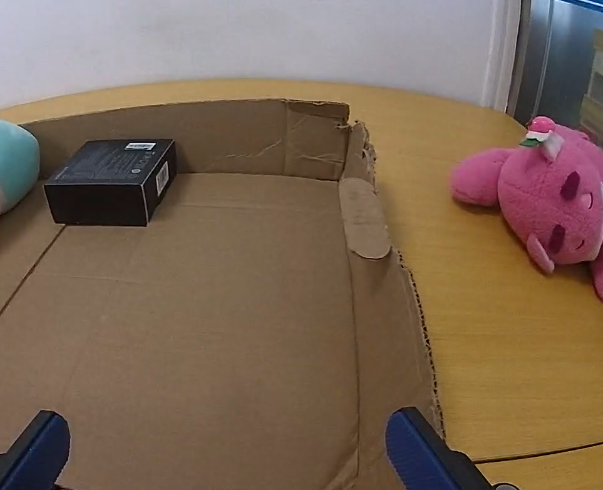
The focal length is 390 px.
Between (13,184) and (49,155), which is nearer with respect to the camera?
(13,184)

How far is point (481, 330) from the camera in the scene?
9.73 inches

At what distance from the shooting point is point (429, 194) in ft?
1.297

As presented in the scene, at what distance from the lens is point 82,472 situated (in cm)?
14.0

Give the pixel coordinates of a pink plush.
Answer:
[551, 190]

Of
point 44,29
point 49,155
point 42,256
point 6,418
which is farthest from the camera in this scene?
point 44,29

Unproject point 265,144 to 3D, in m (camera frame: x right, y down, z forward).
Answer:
(-0.033, -0.098, 0.369)

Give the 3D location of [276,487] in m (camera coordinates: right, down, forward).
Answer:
(-0.007, 0.110, 0.151)

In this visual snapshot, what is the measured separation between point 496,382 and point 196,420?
0.603 feet

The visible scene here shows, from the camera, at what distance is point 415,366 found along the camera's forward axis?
13.8 centimetres

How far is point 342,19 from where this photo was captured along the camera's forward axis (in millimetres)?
700

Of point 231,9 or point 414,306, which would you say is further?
point 231,9

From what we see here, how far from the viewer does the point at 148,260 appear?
0.270 m

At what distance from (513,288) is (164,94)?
65.0cm

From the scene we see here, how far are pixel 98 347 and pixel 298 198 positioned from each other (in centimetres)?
21.6

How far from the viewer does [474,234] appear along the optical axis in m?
0.344

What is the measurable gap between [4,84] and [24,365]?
0.912 m

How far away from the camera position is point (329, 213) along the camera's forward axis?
1.091 ft
